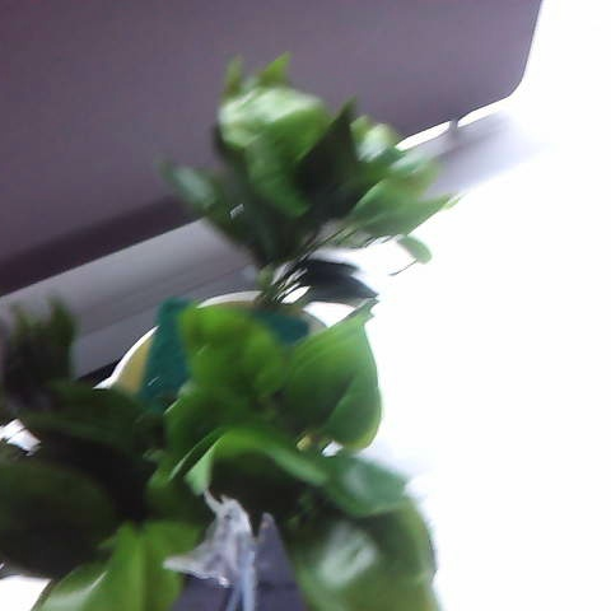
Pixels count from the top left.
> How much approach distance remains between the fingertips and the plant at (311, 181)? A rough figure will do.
about 10 inches
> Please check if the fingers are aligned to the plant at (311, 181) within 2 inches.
yes
